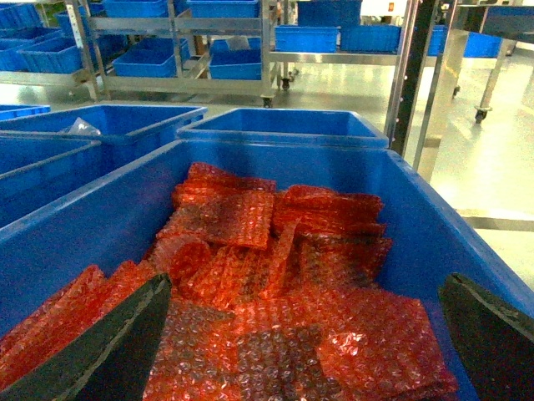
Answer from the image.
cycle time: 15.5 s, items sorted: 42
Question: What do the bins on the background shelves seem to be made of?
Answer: Blue plastic

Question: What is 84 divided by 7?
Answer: 84 divided by 7 is 12.

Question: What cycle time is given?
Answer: The cycle time given is 15.5 s.

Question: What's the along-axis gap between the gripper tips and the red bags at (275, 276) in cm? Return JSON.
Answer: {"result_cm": 17.1}

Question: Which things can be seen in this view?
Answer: There are red mesh-like bags in a blue bin, dark gripper fingers at the edges, and metal shelves holding more bins.

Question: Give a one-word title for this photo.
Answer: Storage

